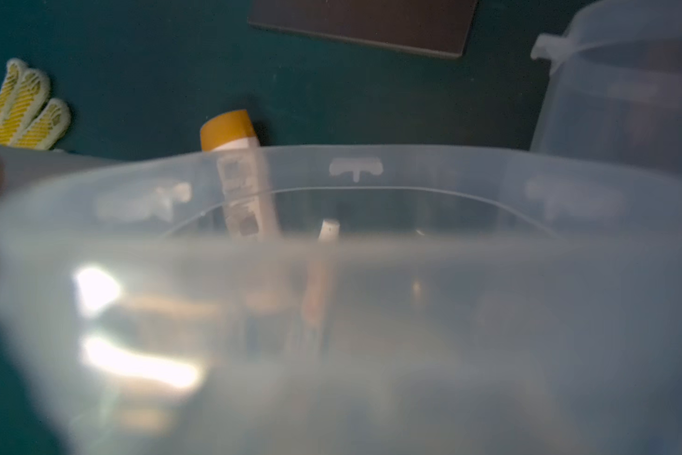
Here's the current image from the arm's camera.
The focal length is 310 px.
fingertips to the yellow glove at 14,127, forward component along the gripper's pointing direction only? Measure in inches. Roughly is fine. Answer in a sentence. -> The fingertips would come level with the yellow glove at 14,127 after a forward move of 10 in.
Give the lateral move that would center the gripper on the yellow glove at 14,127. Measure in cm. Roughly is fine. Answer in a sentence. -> The side offset from the fingertips to the yellow glove at 14,127 works out to 34 cm to the left.
